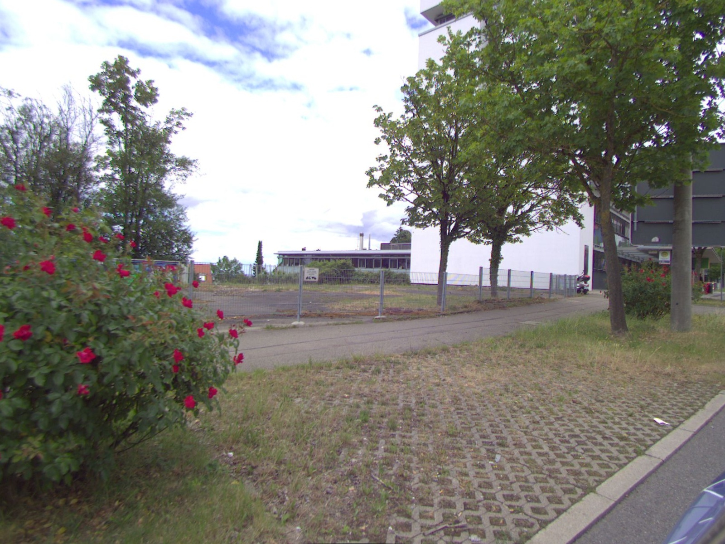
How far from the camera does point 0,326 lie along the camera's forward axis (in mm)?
1826

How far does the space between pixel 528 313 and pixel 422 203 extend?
4.78 meters

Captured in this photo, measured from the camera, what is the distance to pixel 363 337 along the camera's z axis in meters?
8.43

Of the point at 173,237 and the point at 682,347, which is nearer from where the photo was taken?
the point at 682,347

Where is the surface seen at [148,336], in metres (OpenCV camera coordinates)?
(-3.97, 1.14, 8.29)

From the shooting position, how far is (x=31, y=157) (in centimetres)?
2478

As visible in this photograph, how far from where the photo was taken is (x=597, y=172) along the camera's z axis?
9.39 metres

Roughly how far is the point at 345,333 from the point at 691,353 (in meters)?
5.99

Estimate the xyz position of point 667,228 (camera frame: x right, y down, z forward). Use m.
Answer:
(9.39, -1.28, 13.98)

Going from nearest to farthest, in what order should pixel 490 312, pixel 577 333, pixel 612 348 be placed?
pixel 612 348 < pixel 577 333 < pixel 490 312

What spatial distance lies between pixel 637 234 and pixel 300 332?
37.8 feet

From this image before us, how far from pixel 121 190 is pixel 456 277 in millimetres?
24609

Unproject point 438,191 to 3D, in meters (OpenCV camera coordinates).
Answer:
(2.61, -2.66, 15.39)

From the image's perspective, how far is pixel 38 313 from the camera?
2.05m

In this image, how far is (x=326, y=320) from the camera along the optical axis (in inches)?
423

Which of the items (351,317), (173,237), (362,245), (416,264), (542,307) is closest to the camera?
(351,317)

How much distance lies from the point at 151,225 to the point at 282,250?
4295cm

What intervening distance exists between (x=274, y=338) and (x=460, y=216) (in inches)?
373

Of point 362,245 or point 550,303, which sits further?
point 362,245

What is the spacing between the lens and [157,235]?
31011 mm

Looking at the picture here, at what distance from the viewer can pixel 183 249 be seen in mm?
32417

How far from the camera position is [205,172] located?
33.9 m
